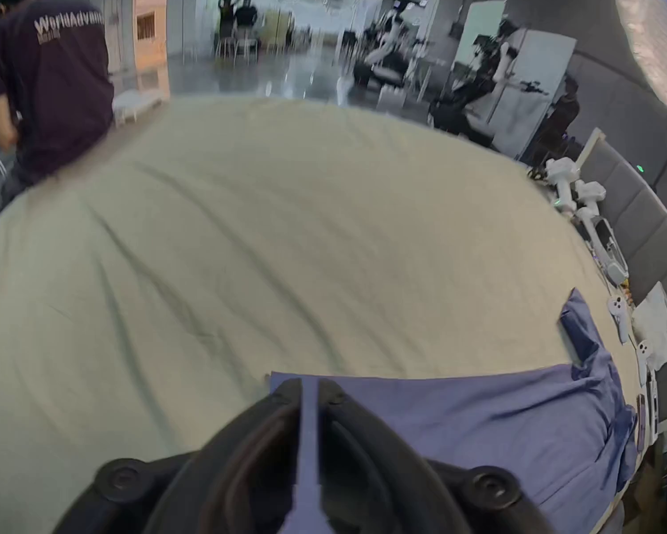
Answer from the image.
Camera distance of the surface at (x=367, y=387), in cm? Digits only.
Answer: 19.6
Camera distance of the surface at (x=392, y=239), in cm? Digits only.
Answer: 32.4
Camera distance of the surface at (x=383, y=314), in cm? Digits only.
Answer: 24.9
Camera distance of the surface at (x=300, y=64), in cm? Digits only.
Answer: 368.4
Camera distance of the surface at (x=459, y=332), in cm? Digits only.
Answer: 25.5
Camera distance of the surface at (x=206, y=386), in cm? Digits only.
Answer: 17.0
